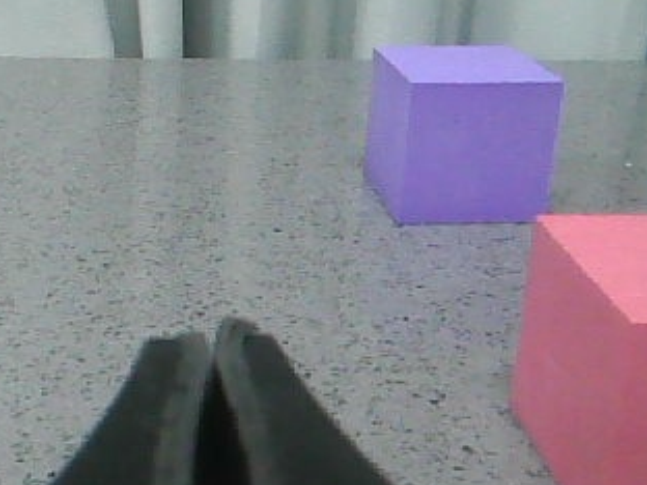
Question: In this image, is the purple cube narrower than 5 inches?
A: Yes
B: No
Answer: A

